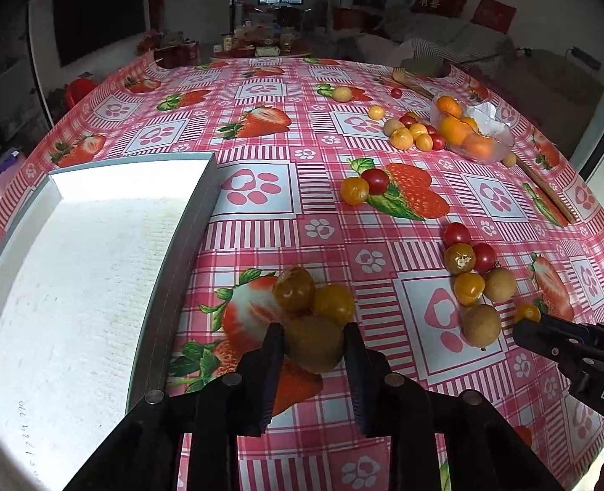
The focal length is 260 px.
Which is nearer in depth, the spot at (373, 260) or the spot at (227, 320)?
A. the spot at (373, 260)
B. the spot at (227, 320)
B
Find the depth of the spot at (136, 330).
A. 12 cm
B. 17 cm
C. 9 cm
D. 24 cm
A
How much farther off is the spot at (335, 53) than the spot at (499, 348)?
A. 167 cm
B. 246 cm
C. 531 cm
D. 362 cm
B
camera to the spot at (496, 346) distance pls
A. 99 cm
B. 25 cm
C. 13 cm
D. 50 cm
C
